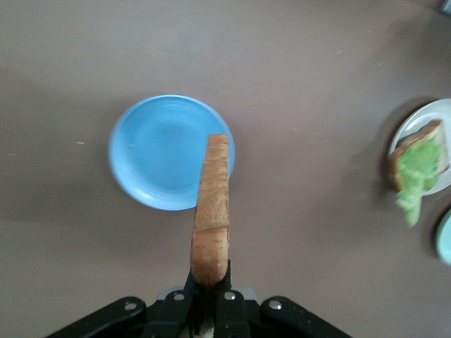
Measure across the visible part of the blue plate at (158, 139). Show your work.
Actual size ≈ 20.0 cm
Edge pixels: (125, 189), (214, 111)
Size in the image = √((214 − 125)² + (189 − 111)²) = 118 px
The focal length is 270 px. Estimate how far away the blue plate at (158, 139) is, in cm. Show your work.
Depth = focal length × actual size / size in the image = 270 × 20.0 / 118 = 45.8 cm
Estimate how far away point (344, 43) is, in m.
0.468
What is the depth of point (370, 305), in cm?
70.9
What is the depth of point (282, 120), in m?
0.495
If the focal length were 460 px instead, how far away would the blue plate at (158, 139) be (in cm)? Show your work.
Depth = focal length × actual size / size in the image = 460 × 20.0 / 118 = 78.0 cm
